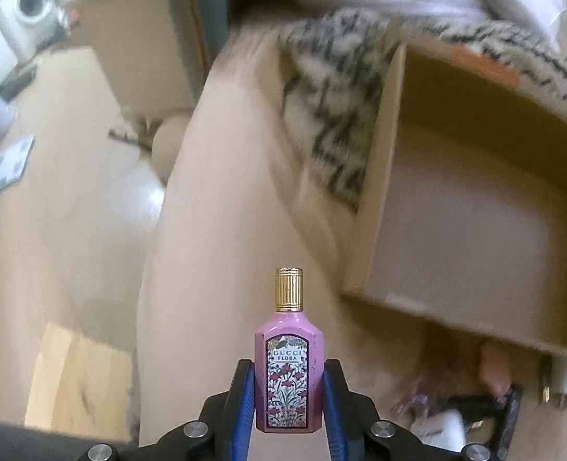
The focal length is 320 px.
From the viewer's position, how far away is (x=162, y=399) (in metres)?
0.22

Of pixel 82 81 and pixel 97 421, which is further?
pixel 82 81

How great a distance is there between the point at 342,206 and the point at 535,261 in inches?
8.64

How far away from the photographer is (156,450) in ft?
0.20

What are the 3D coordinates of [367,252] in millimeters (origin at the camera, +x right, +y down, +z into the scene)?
(51, 12, 190)

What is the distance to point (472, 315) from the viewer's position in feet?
0.83

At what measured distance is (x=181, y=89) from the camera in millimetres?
790

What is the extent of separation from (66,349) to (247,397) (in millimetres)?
674

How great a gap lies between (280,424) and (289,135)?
1.004ft

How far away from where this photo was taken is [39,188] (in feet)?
3.08

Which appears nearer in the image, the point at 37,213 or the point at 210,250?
the point at 210,250

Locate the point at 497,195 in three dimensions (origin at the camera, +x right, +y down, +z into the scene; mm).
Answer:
(223, -46, 282)

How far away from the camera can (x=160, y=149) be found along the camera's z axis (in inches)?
33.88

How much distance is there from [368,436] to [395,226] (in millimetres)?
237

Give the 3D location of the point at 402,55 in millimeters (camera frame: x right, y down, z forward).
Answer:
(86, -135, 203)

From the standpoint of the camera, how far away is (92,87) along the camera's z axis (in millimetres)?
1226

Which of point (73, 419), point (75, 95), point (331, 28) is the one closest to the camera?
point (331, 28)

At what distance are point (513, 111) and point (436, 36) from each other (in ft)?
0.83

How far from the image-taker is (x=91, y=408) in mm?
495

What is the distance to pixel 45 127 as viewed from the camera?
1.12 meters

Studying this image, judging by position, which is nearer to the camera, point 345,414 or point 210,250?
point 345,414

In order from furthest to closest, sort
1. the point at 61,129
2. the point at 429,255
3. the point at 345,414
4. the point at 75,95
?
the point at 75,95
the point at 61,129
the point at 429,255
the point at 345,414

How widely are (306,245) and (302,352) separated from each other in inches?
7.18
